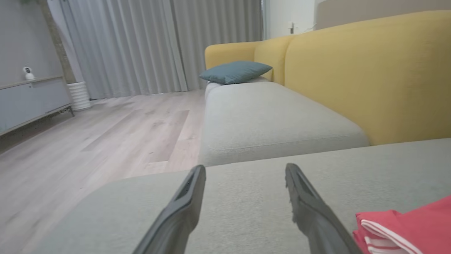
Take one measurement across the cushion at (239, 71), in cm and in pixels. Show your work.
Actual size ≈ 58.3 cm
Opposite edges: (203, 79), (269, 65)
Size in the image = √((269 - 203)² + (79 - 65)²) = 67 px
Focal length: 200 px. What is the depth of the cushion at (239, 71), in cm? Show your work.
Distance = focal length · actual size / size in the image = 200 · 58.3 / 67 = 174.0 cm
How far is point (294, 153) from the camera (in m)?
0.617
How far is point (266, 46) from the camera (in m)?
2.032
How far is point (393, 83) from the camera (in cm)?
58.7
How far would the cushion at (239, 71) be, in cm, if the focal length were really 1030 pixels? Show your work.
Distance = focal length · actual size / size in the image = 1030 · 58.3 / 67 = 896.3 cm
